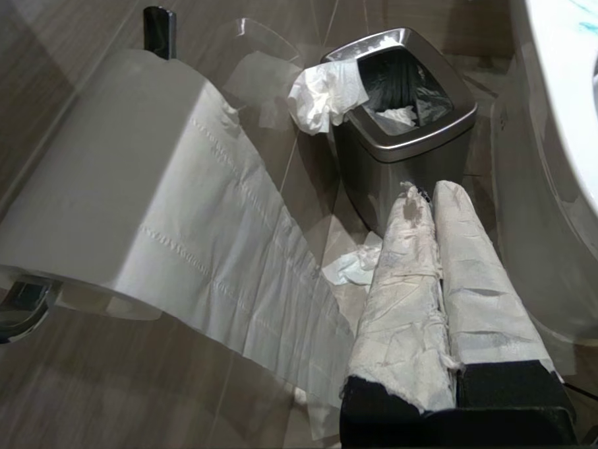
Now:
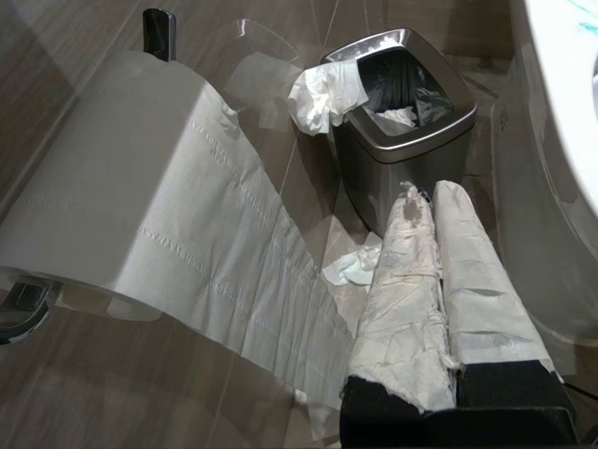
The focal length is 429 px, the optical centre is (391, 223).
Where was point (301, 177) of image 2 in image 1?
[301, 177]
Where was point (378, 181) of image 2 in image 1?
[378, 181]
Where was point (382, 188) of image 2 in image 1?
[381, 188]
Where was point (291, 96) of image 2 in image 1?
[291, 95]
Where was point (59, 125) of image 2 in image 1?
[59, 123]
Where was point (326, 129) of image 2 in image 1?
[325, 129]
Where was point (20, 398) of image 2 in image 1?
[20, 398]
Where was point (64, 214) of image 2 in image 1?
[64, 213]
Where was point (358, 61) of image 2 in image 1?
[358, 60]
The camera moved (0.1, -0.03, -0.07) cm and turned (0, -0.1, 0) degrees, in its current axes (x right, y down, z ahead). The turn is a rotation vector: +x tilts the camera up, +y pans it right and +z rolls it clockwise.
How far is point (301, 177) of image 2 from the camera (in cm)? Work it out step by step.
Match in image 1: (301, 177)
Lens distortion: small
Corrected for the turn = (301, 177) rotated by (0, 0.1, 0) degrees = (302, 177)
Shift in x = 302 - 301 = 1 px, too small to triangulate
Depth by eye: about 64.3 cm
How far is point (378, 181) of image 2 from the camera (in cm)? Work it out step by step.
Match in image 1: (378, 181)
Lens distortion: small
Corrected for the turn = (378, 181) rotated by (0, 0.1, 0) degrees = (379, 181)
Shift in x = 379 - 378 = 1 px, too small to triangulate
Depth by eye: about 62.6 cm
